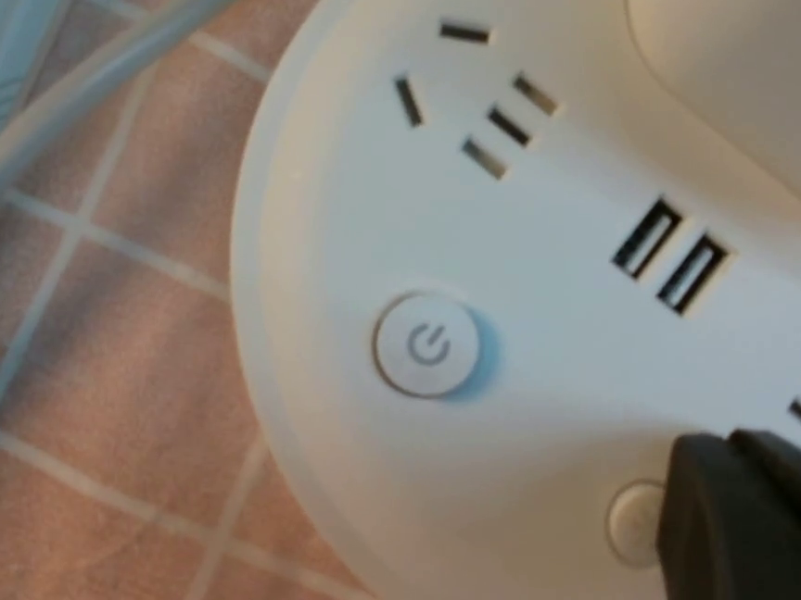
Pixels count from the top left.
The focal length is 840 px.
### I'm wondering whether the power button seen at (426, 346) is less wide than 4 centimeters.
yes

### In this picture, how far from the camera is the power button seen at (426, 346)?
12.0 centimeters

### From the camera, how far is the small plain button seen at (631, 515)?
12.1 centimeters

